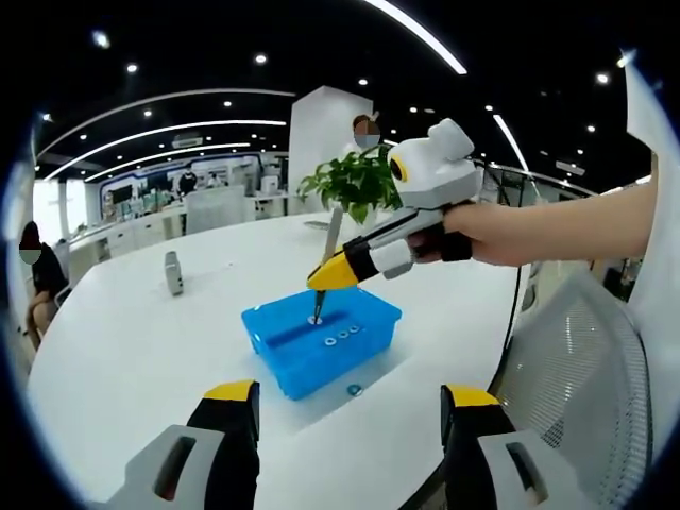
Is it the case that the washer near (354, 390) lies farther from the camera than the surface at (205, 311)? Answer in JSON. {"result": false}
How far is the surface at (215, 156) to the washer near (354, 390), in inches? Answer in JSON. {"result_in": 211.0}
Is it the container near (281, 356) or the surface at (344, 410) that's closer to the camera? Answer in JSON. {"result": "surface at (344, 410)"}
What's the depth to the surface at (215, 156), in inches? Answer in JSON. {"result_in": 146.1}
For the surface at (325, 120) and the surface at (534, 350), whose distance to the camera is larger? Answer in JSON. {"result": "surface at (325, 120)"}
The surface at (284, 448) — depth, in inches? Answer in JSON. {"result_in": 6.0}
